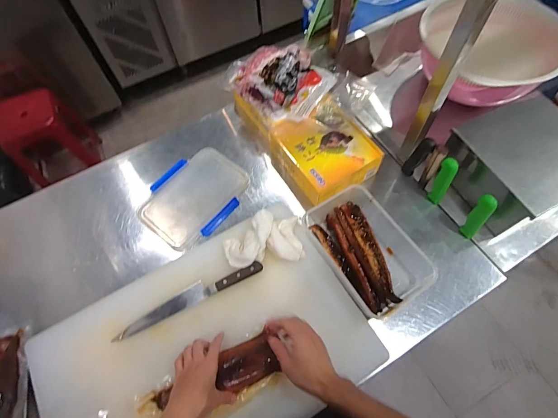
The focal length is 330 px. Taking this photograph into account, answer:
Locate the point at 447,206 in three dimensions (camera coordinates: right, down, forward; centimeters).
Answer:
(39.7, -0.6, 77.2)

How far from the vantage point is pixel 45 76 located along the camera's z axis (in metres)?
1.55

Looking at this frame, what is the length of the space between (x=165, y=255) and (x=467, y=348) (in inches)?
50.68

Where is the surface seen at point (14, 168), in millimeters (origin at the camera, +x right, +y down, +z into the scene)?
(-1278, -195, 1581)

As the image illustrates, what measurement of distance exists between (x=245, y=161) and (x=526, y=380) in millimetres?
1472

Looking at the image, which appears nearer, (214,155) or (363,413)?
(363,413)

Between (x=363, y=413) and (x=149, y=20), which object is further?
(x=149, y=20)

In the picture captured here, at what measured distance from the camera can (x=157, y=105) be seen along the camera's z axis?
197.9 centimetres

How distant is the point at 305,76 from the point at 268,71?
102 mm

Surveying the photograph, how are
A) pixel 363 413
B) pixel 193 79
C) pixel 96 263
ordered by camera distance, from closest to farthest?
pixel 363 413
pixel 96 263
pixel 193 79

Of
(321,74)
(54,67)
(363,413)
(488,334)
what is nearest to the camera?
(363,413)

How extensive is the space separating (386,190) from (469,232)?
19.7 cm

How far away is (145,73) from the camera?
1.83 m

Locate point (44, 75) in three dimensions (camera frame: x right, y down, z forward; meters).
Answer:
(-1.110, -0.631, 1.547)

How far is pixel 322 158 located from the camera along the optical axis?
0.74m

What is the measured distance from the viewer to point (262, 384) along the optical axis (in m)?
0.59

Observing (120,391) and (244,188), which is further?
(244,188)

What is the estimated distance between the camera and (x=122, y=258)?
0.73m

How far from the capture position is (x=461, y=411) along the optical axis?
1257 mm

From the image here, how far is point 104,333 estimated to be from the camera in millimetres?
645

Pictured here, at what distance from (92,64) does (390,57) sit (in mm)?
1491

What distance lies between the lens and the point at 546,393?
4.377 feet

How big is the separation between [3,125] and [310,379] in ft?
5.35
